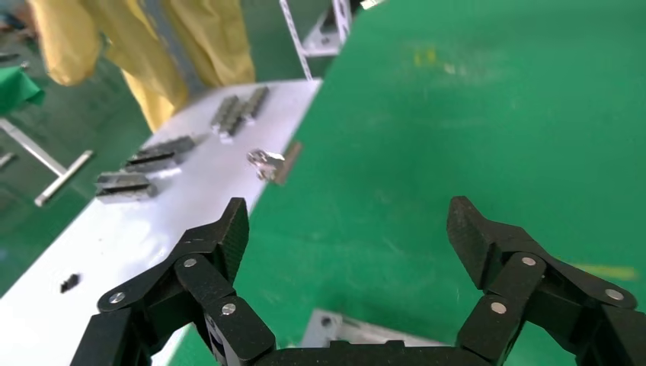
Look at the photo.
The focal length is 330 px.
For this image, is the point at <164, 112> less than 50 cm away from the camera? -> No
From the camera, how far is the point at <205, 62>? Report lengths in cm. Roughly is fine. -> 89
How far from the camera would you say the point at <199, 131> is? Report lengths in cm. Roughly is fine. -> 77
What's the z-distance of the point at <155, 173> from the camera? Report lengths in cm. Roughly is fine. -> 72
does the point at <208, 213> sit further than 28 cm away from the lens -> Yes
